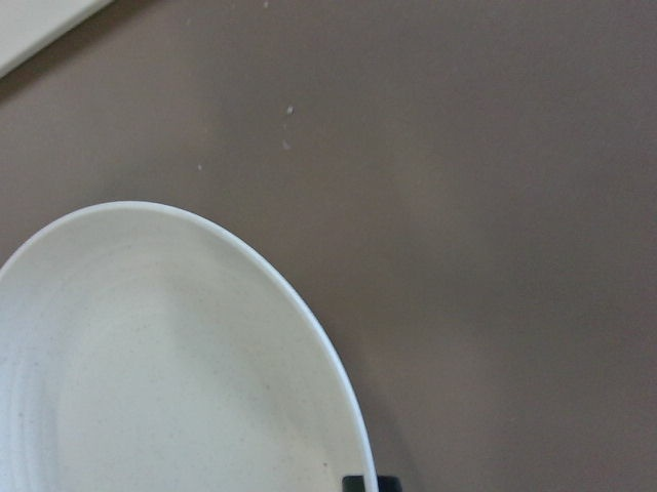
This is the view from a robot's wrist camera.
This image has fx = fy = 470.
estimated depth of the spot at pixel 374,105 (cm): 21
the spot at pixel 155,117 to the spot at pixel 298,108 dist (cm): 9
the spot at pixel 114,27 camera distance (cm): 26
the spot at pixel 298,108 depth (cm): 23
the spot at pixel 335,134 z distance from camera (cm): 22
the spot at pixel 155,117 depth (from camera) (cm): 26
the spot at pixel 352,120 z-depth (cm): 22
